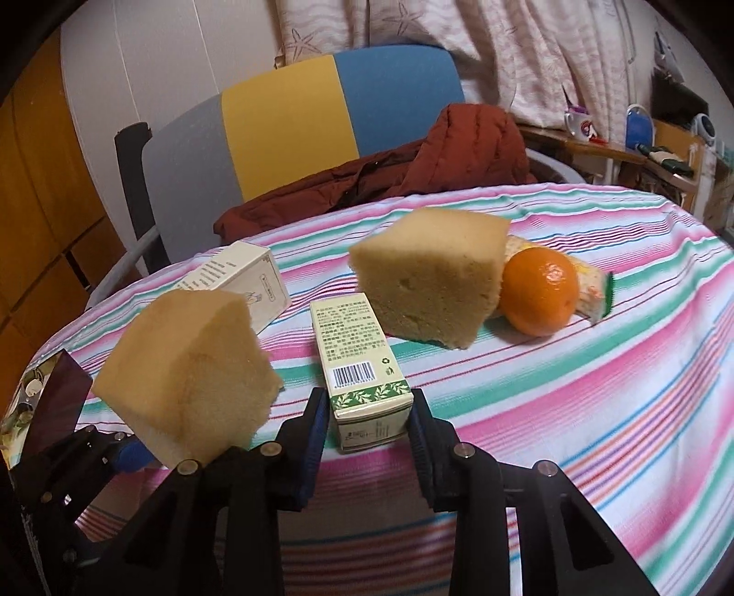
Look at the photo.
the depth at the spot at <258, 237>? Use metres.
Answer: Depth: 0.33 m.
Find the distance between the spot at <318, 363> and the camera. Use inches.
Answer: Roughly 6 in from the viewpoint.
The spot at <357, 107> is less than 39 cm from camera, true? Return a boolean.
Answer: false
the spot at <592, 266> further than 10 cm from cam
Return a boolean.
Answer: true
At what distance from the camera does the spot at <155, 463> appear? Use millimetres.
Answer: I'd estimate 120 mm.
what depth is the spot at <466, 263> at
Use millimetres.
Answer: It's roughly 124 mm from the lens.
